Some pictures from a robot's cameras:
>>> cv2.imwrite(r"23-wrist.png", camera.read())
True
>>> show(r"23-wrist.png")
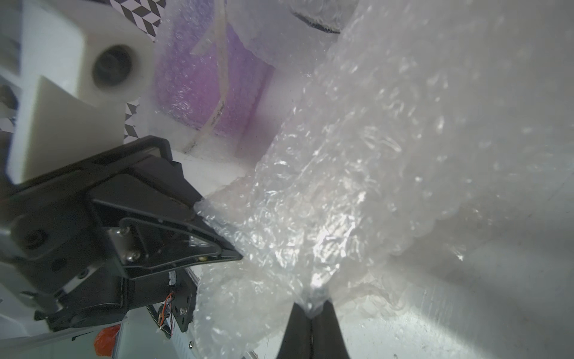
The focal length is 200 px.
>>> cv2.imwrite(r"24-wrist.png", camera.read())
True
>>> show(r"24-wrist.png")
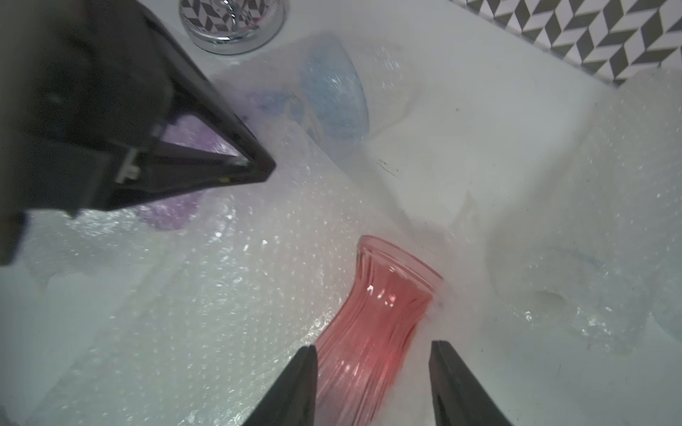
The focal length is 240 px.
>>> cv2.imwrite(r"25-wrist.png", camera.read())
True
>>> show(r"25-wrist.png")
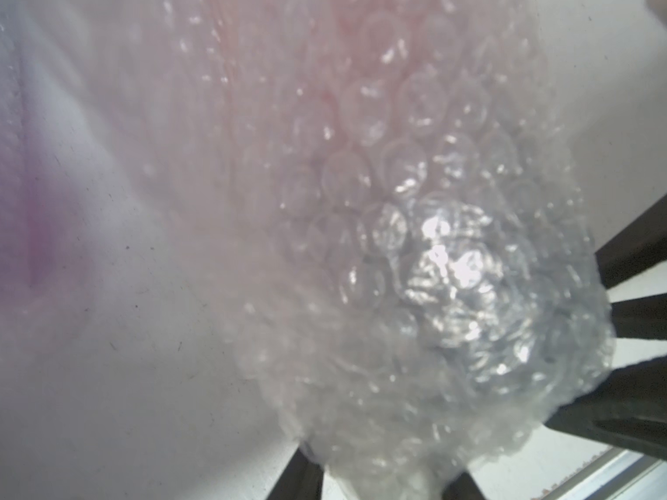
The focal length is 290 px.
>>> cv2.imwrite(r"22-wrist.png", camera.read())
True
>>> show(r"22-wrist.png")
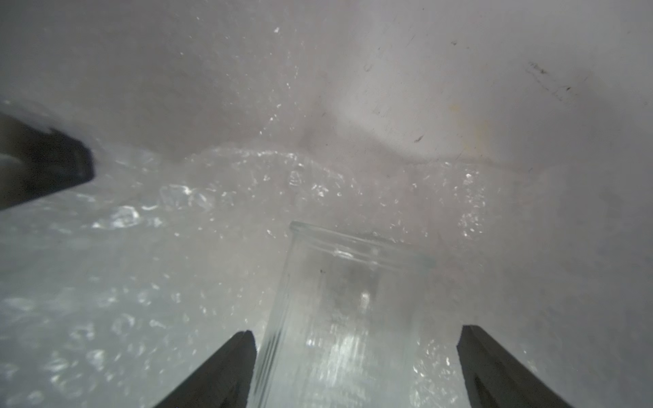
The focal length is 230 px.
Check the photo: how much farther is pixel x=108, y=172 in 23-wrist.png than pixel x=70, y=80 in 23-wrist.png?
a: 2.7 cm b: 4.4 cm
b
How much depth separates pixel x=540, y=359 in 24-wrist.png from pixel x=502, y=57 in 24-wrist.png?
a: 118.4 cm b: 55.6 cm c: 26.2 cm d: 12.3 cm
d
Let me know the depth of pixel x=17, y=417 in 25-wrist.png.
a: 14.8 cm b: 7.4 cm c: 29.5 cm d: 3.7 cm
a
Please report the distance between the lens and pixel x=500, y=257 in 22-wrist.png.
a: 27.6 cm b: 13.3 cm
b
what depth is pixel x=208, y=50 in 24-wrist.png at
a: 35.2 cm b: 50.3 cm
a
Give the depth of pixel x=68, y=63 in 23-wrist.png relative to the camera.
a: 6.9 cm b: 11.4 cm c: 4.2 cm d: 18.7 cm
a
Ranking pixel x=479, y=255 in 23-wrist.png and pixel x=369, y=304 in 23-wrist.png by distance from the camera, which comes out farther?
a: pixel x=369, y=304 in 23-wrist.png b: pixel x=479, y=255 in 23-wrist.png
a
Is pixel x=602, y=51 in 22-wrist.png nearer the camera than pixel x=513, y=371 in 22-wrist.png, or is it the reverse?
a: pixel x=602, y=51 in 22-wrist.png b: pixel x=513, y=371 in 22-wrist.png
b
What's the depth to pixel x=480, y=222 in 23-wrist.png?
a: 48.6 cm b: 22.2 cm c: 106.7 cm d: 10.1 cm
d
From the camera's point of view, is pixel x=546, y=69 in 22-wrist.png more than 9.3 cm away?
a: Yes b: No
a
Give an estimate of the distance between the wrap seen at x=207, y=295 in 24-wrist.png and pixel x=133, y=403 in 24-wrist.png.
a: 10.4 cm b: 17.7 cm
a
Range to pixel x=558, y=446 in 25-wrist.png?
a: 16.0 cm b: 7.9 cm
a
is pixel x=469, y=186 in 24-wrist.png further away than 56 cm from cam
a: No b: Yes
a
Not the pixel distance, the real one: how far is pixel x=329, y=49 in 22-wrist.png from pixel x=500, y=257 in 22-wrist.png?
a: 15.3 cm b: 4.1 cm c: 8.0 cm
a
